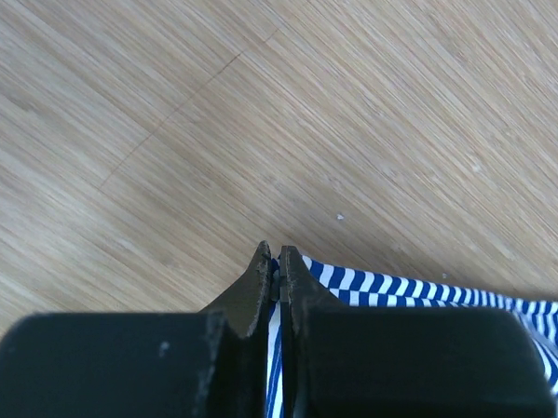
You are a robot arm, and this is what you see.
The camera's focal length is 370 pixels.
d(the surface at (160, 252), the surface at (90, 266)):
35mm.
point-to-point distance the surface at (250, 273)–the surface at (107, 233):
109mm.
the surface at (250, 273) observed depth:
113mm.
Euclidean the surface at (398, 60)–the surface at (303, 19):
61mm.
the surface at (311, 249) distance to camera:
210mm.
